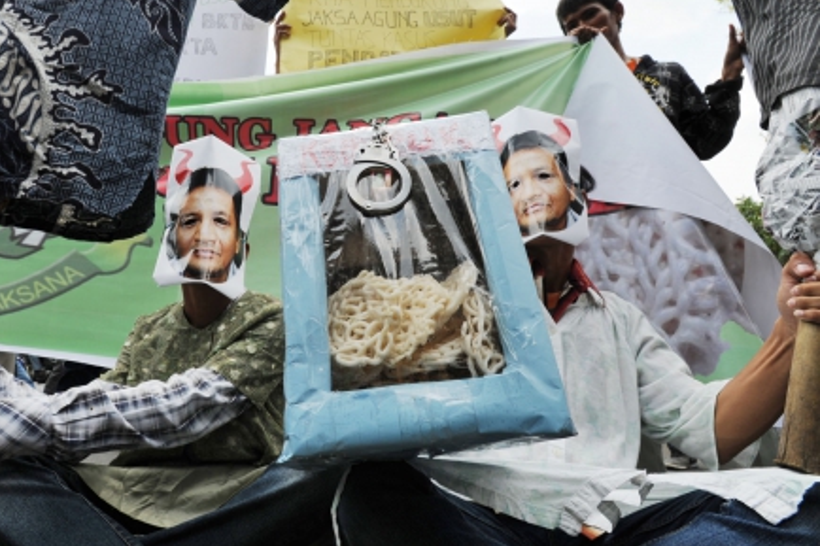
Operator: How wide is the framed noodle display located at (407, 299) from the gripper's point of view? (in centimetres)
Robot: 44.9
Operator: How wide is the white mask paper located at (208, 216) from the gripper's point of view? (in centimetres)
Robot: 16.2
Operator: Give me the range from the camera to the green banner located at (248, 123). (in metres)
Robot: 3.402
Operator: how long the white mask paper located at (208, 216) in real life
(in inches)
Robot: 10.8
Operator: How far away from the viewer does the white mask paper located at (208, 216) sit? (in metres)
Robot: 2.313
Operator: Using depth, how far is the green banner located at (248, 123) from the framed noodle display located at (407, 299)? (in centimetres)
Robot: 181.1
